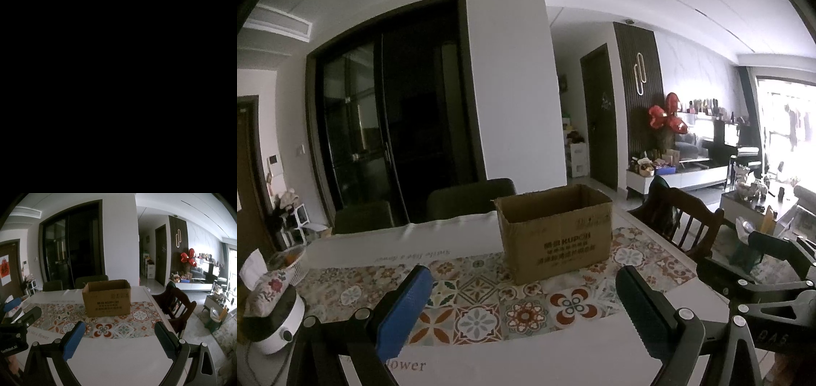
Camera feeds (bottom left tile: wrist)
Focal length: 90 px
Input: Say which is more distant from the camera: the open brown cardboard box at (107,298) or the counter at (118,363). Return JSON.
Output: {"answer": "open brown cardboard box"}
Input: Say which is more distant from the camera: the spot at pixel (167,365) or the dark wooden chair at (178,303). Return JSON.
Output: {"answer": "dark wooden chair at (178,303)"}
Input: Say which is more distant from the camera: the spot at pixel (88,341) or the spot at pixel (107,286). Return JSON.
Output: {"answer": "spot at pixel (107,286)"}
Input: Say which is more distant from the camera: the spot at pixel (127,310) or the spot at pixel (161,271). Return JSON.
Output: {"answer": "spot at pixel (161,271)"}
Input: Say which is more distant from the camera: the spot at pixel (167,233) or the spot at pixel (86,287). Return JSON.
Output: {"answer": "spot at pixel (167,233)"}
Input: What is the true 3D distance from the counter at (118,363) to the dark wooden chair at (178,303) (mm)? Return JSON.
Output: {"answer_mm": 654}
Input: Now find how far the spot at pixel (167,233) is from the spot at pixel (127,310). In mm, please. Return JSON.
Output: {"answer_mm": 2758}
